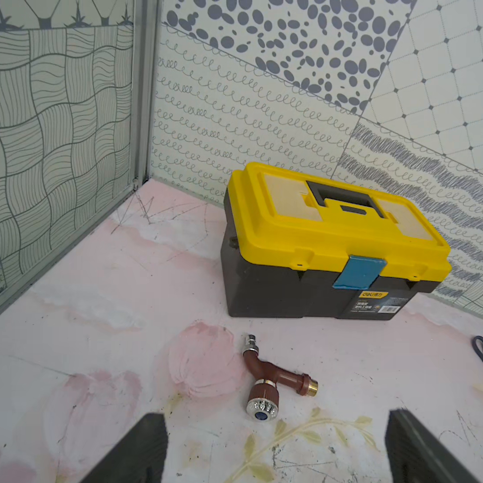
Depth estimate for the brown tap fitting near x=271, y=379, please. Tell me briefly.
Roughly 0.398m from the viewpoint.

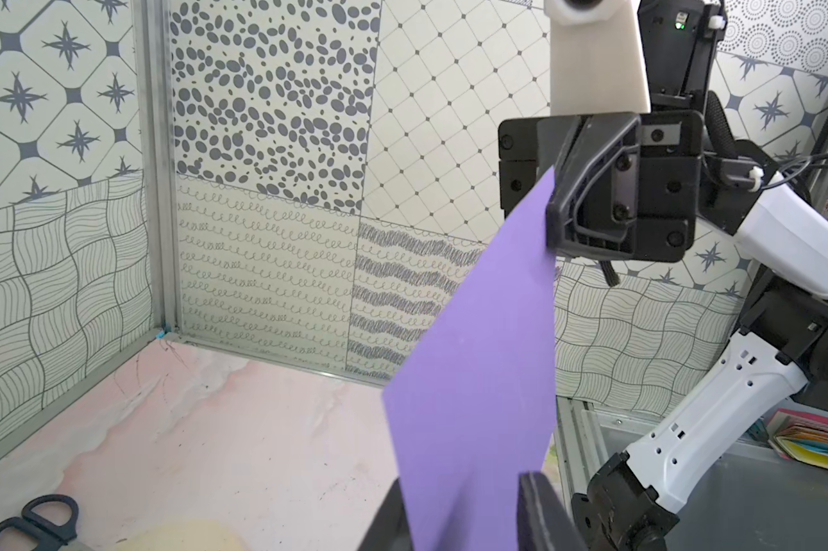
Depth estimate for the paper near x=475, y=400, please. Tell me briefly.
Roughly 0.101m from the viewpoint.

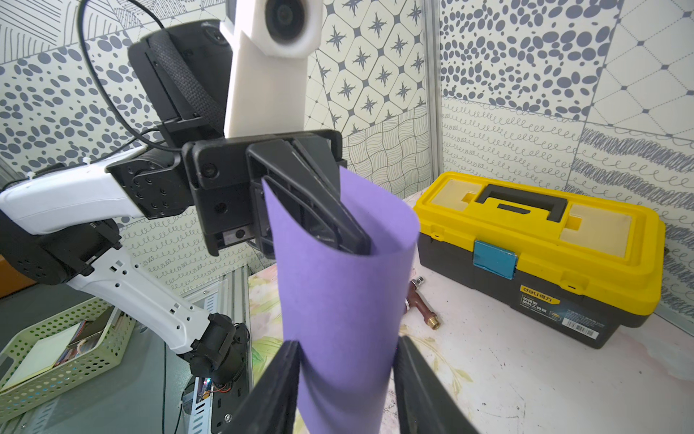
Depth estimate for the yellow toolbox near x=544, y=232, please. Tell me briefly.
Roughly 0.387m from the viewpoint.

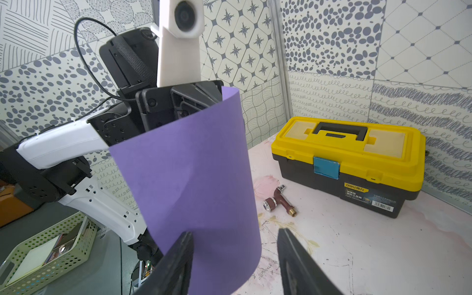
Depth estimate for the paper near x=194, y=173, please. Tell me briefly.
Roughly 0.087m from the viewpoint.

